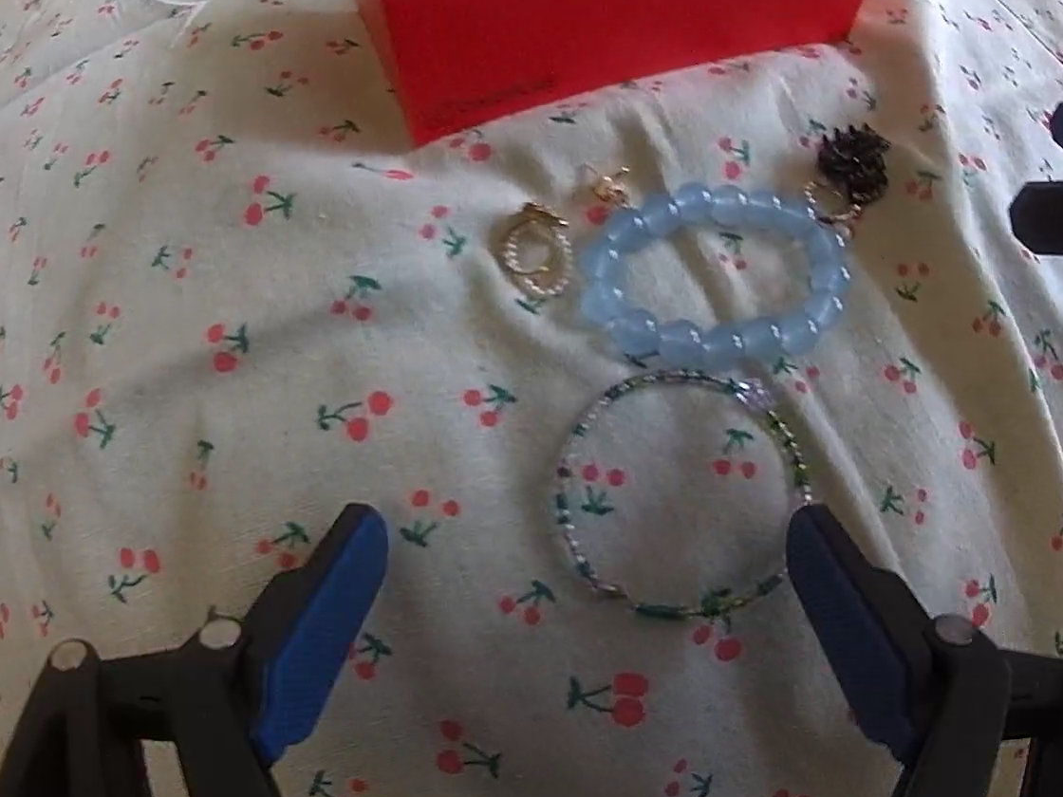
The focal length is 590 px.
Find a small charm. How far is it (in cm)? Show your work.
Pixel: (547, 277)
Edge pixels: (503, 230), (570, 270)
Apparent size = √((570 - 503)² + (270 - 230)²) = 78 px
True size ≈ 2.1 cm
Depth = focal length · true size / apparent size = 590 · 2.1 / 78 = 15.9 cm
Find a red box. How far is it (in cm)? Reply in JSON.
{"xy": [483, 38], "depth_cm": 13.6}
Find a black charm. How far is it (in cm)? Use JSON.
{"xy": [852, 157], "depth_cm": 16.3}
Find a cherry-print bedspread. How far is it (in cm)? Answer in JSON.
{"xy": [172, 304], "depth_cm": 13.1}
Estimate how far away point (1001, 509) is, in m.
0.130
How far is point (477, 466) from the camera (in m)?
0.130
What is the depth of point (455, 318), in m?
0.144
